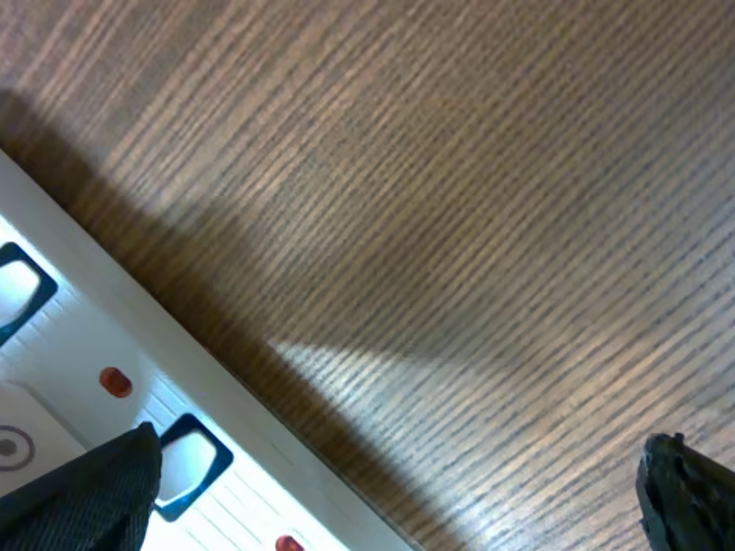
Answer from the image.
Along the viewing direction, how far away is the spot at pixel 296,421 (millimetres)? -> 128 mm.
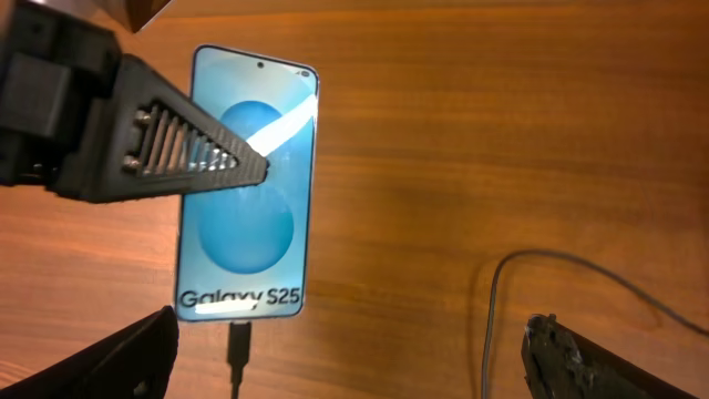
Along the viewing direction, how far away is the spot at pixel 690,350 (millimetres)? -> 286 mm.
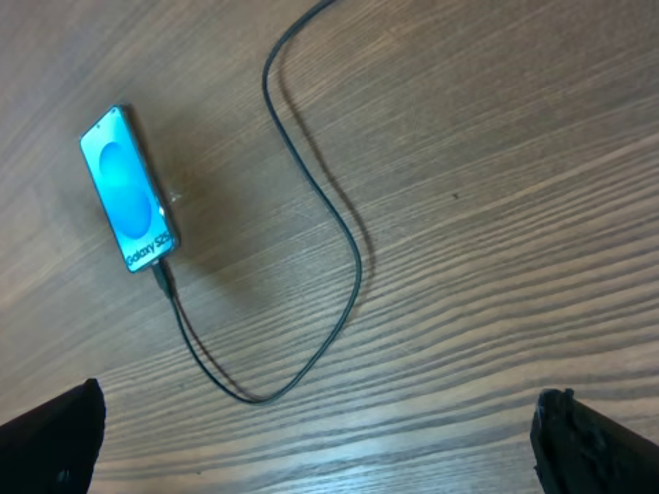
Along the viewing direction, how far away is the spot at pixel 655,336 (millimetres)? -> 250 mm.
